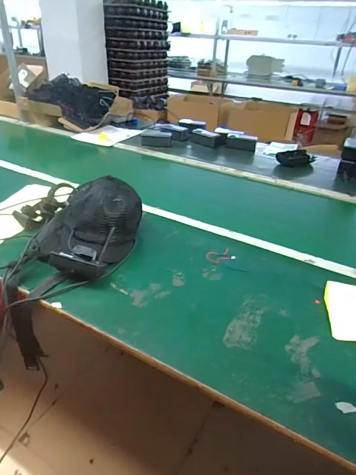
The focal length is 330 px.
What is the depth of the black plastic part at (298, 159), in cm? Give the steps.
Edges: (277, 162), (315, 156)
Actual span ≈ 15.2 cm
Apparent span = √((315 - 277)² + (162 - 156)²) = 38 px
Distance from the camera = focal length · actual span / apparent span = 330 · 15.2 / 38 = 132.0 cm
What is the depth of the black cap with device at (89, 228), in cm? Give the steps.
Edges: (130, 186), (58, 270)
Actual span ≈ 24.1 cm
Apparent span = √((130 - 58)² + (270 - 186)²) = 111 px
Distance from the camera = focal length · actual span / apparent span = 330 · 24.1 / 111 = 71.6 cm
